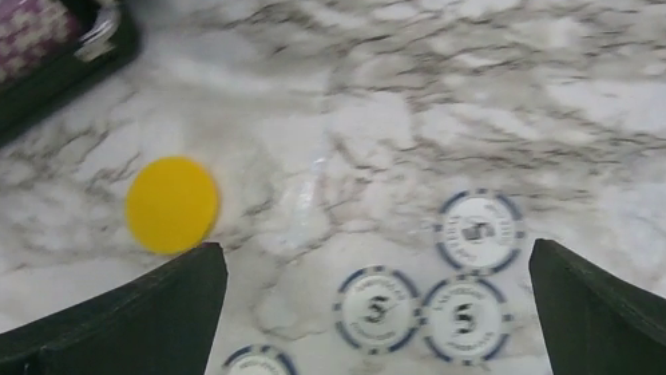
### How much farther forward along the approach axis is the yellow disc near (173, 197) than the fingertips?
Roughly 3.4in.

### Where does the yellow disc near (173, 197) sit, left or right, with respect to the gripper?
Left.

